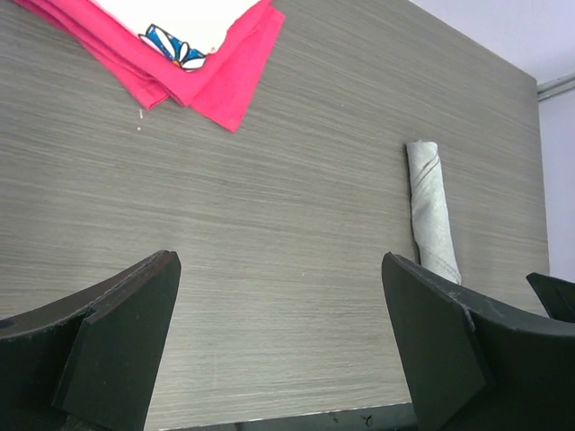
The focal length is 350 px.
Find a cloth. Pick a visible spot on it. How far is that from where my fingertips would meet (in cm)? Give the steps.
Where the fingertips would meet: at (280, 260), depth ≈ 14.9 cm
Cloth: at (429, 215), depth ≈ 55.1 cm
Ahead = object depth − fingertip depth = 55.1 − 14.9 = 40.2 cm
Right of the fingertips ≈ 22.5 cm
Down from the fingertips ≈ -2.1 cm
Straight-line distance = √(ahead² + right² + down²) = √(40.2² + 22.5² + (-2.1)²) = 46.1 cm
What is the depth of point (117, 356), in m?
0.095
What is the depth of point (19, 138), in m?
0.335
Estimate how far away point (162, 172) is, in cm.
39.5
